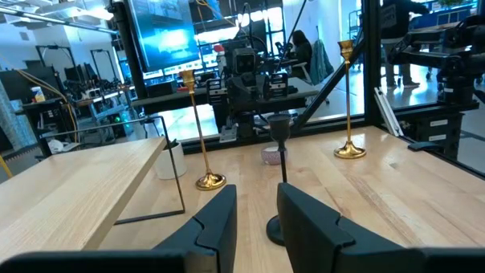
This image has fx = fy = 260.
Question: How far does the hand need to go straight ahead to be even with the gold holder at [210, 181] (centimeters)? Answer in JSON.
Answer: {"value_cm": 39.7}

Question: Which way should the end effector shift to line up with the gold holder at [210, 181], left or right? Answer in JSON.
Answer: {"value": "left"}

